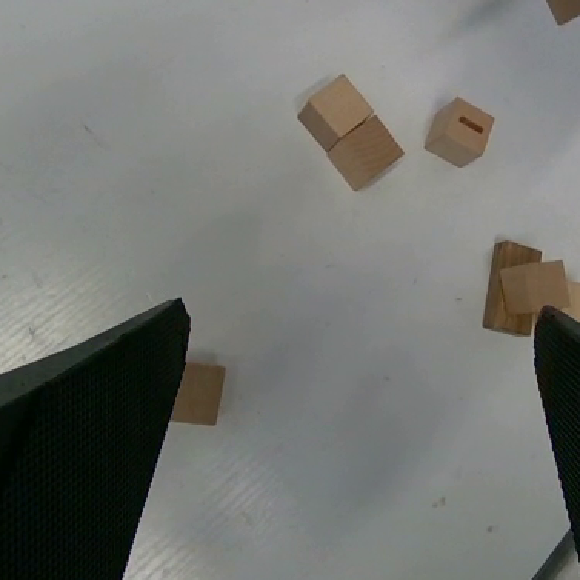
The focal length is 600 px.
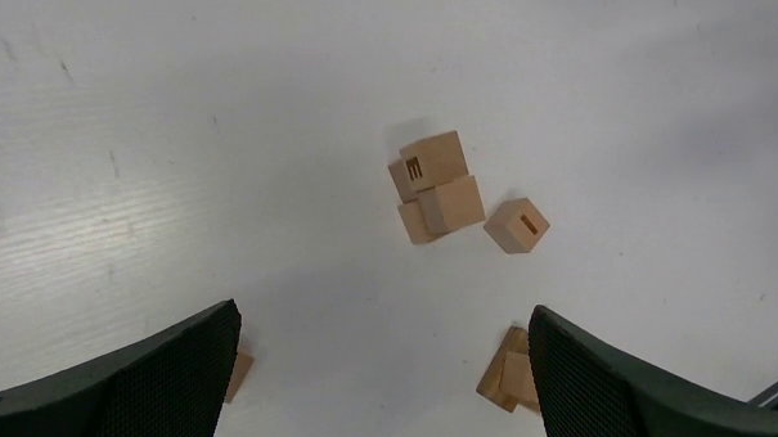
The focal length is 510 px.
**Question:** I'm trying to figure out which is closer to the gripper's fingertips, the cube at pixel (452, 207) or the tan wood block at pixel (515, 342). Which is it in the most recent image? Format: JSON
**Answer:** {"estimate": "cube"}

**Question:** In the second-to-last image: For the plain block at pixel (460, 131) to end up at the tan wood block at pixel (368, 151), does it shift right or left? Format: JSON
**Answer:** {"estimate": "left"}

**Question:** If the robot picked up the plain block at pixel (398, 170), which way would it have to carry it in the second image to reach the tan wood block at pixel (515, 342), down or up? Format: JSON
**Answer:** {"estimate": "down"}

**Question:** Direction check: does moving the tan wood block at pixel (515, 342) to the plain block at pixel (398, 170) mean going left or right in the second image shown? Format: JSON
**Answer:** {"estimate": "left"}

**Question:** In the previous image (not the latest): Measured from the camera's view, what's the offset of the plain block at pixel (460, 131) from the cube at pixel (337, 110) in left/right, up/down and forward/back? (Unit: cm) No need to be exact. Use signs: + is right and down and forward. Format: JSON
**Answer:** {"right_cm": 8, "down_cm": 1, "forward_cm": 3}

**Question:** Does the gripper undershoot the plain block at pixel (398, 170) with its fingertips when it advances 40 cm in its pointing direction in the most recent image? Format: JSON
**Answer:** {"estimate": false}

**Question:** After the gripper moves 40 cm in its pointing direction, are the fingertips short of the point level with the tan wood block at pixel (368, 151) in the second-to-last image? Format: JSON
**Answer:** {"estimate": false}

